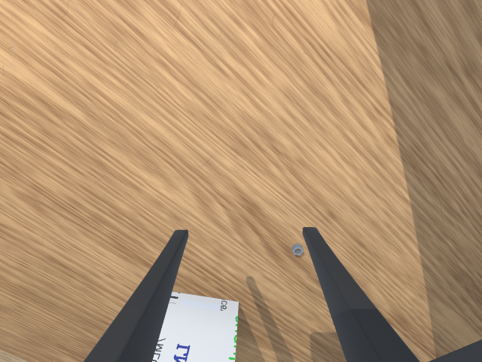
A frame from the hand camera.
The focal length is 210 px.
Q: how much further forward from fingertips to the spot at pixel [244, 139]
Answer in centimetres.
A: 7.3 centimetres
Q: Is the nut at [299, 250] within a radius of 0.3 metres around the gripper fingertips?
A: yes
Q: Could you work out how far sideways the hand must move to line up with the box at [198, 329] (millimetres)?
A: 45 millimetres left
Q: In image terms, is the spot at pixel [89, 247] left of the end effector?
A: yes
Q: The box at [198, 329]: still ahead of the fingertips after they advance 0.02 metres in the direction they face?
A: yes
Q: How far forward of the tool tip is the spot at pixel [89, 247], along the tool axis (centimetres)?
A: 7.8 centimetres
